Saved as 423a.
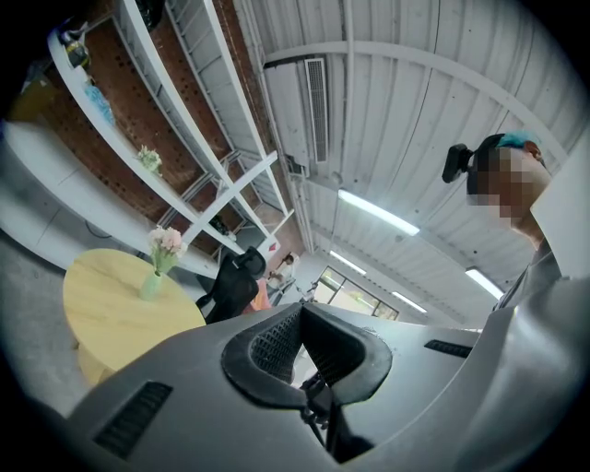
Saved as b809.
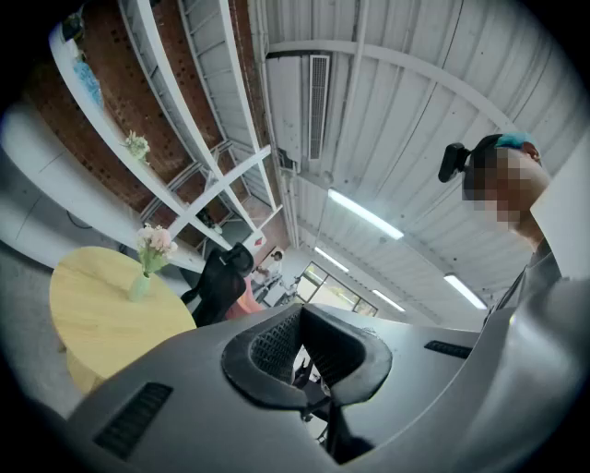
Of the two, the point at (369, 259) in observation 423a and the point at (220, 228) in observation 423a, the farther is the point at (369, 259) in observation 423a.
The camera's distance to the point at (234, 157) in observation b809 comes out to 5.2 feet.
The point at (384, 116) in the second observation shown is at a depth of 3.4 feet.
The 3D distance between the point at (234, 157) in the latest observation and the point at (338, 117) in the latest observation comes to 4.6 feet.
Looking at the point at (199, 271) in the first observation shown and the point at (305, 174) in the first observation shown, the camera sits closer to the point at (199, 271) in the first observation shown.
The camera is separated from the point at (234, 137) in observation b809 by 4.1 feet.
